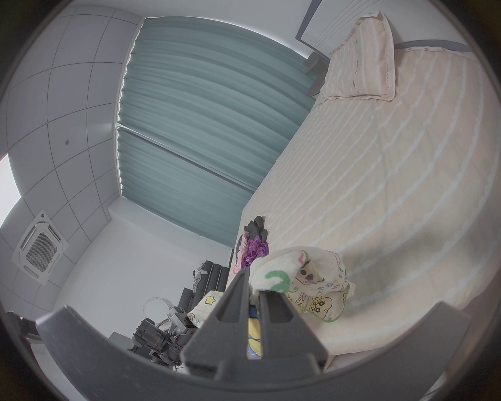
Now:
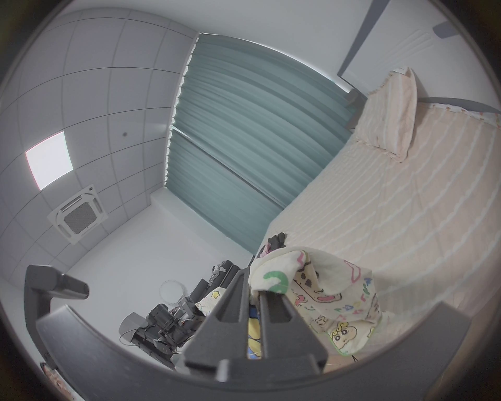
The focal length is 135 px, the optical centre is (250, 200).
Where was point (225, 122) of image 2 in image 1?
[175, 107]
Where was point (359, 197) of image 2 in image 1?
[350, 149]
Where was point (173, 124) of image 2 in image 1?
[119, 121]
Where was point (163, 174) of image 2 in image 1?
[117, 181]
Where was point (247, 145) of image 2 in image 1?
[203, 128]
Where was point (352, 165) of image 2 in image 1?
[327, 123]
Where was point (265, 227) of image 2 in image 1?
[238, 216]
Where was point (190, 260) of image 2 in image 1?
[168, 270]
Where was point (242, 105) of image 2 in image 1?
[192, 84]
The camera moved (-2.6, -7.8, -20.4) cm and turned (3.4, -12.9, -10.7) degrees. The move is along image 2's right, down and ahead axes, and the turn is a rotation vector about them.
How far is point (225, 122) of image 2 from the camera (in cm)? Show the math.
In image 1: (175, 107)
Lens distortion: too large to triangulate
Depth by eye: about 175.7 cm
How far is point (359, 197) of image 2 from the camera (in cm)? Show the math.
In image 1: (350, 149)
Lens distortion: too large to triangulate
Depth by eye: about 54.1 cm
